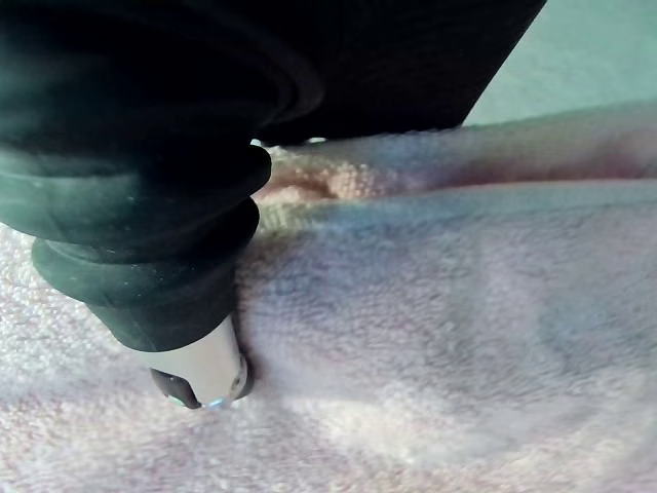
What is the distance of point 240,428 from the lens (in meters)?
0.105

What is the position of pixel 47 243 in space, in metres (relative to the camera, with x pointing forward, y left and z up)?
(0.062, 0.055, 0.003)

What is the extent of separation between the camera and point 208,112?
4.9 centimetres

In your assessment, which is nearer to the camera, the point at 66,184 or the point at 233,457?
the point at 66,184

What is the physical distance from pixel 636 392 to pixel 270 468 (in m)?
0.122

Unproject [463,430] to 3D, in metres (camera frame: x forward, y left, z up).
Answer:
(0.088, -0.041, -0.049)

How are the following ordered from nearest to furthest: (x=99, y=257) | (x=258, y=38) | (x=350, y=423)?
1. (x=258, y=38)
2. (x=99, y=257)
3. (x=350, y=423)

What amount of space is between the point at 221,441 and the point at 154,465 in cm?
2.3

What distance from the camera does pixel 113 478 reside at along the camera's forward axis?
0.102m

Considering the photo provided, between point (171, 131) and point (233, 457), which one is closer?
point (171, 131)

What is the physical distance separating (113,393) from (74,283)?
6.6cm

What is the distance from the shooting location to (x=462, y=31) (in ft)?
0.225

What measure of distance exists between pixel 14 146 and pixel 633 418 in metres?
0.170

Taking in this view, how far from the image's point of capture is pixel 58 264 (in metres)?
0.061

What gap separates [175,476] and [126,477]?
0.051 ft

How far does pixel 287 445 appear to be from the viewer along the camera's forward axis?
10.5cm

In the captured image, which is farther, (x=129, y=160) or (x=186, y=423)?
(x=186, y=423)

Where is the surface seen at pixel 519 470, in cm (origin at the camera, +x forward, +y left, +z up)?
(10.2, -6.7, -7.1)

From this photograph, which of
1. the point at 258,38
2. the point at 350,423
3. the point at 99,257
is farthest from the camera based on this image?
the point at 350,423

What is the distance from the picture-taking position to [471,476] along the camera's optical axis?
0.102 m

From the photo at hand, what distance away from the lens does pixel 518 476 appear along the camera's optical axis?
0.335 ft

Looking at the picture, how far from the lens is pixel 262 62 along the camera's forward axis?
0.042m

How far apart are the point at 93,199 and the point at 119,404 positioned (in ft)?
0.282
